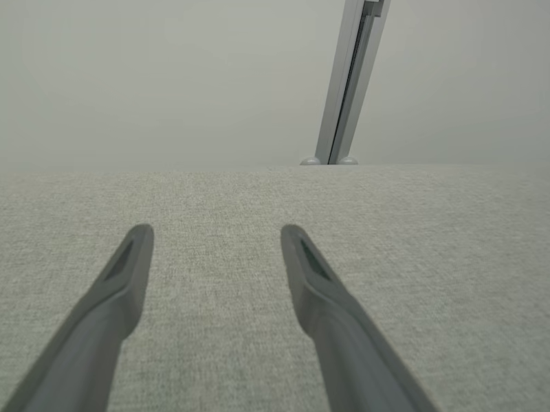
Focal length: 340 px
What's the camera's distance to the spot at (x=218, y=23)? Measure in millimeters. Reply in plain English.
The spot at (x=218, y=23) has a depth from the camera of 477mm.

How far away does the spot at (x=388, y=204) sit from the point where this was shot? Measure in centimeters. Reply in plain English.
The spot at (x=388, y=204) lies at roughly 25.0cm from the camera.

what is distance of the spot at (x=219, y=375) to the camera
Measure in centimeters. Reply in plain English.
The distance between the lens and the spot at (x=219, y=375) is 12.0cm.

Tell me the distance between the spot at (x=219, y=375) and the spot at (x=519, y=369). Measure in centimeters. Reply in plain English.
A string stretched from the spot at (x=219, y=375) to the spot at (x=519, y=369) would measure 11.6cm.

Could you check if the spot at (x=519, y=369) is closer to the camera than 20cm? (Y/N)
Y.

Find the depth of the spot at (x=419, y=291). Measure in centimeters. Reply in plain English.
In this image, the depth of the spot at (x=419, y=291) is roughly 17.1cm.

